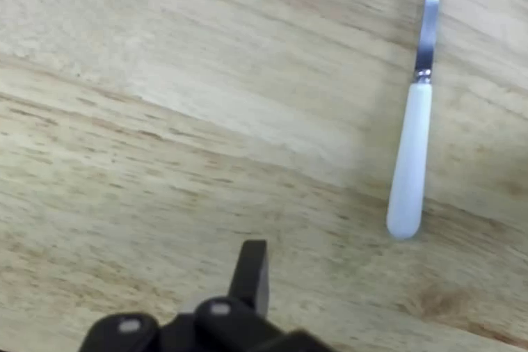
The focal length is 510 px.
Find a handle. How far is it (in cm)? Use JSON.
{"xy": [407, 190], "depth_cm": 20.0}
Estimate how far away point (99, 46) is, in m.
0.18
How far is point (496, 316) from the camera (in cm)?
22.6
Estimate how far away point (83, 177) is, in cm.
19.8
